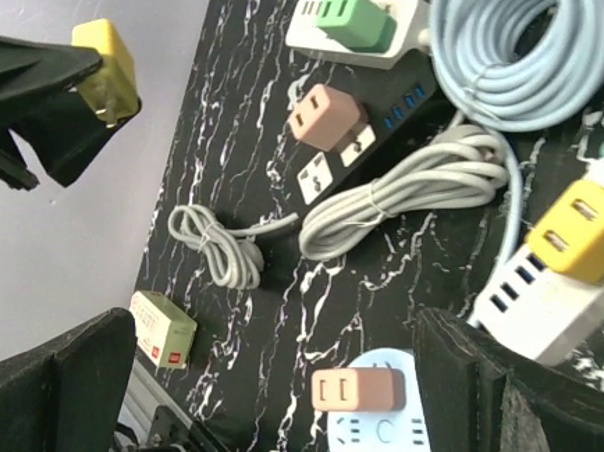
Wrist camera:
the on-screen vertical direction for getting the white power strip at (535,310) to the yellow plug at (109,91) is up
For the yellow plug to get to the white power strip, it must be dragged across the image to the right.
